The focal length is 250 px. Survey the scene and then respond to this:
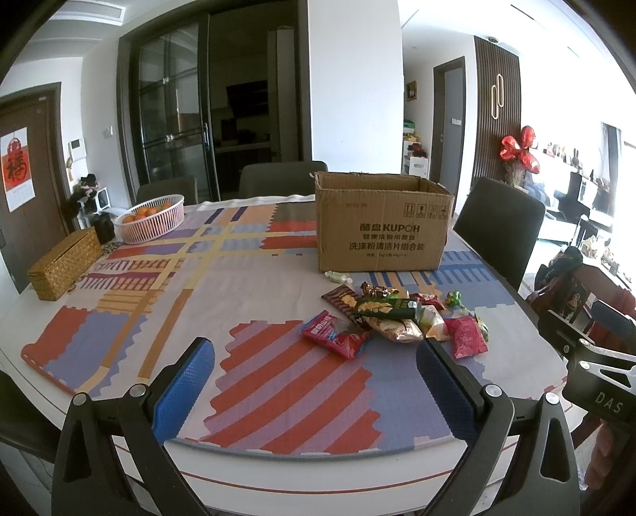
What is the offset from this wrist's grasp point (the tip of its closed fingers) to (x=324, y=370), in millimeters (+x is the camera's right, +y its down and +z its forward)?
(11, 81, 134)

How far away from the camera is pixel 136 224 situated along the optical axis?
0.54m

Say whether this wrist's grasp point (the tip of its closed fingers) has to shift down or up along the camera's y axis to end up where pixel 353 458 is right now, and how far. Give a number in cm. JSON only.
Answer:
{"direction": "down", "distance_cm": 13.9}

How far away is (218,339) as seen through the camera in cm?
30.3

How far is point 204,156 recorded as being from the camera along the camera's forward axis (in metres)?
1.53

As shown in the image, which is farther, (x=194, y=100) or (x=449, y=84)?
(x=449, y=84)

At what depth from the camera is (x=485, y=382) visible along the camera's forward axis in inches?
8.67

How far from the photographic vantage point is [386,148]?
4.609 ft

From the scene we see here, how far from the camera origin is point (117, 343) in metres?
0.28

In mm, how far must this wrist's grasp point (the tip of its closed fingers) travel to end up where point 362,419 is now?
147

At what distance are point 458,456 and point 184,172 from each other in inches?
82.34

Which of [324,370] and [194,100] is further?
[194,100]

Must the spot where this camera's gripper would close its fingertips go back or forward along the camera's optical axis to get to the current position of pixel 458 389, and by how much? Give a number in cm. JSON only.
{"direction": "back", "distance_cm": 6.5}

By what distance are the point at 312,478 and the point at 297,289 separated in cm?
28.1

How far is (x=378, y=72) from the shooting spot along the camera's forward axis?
3.669 ft

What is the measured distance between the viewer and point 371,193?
13.54 inches

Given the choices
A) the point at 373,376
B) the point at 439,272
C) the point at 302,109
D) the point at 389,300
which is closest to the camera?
the point at 373,376

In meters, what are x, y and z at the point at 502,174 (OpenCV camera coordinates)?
(2.127, -1.091, 2.010)

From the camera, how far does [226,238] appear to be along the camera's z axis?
56.6 centimetres

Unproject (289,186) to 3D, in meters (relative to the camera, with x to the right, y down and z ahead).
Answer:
(-0.101, -0.332, 0.932)

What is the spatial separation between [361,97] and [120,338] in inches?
63.83

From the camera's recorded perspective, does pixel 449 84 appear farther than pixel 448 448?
Yes

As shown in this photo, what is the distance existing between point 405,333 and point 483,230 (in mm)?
768

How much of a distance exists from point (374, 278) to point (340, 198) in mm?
151

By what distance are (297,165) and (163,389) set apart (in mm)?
978

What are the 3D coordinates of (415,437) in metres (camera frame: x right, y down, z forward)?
(0.099, 0.164, 0.183)

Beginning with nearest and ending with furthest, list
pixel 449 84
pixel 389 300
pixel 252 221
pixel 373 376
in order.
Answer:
pixel 373 376 < pixel 389 300 < pixel 252 221 < pixel 449 84
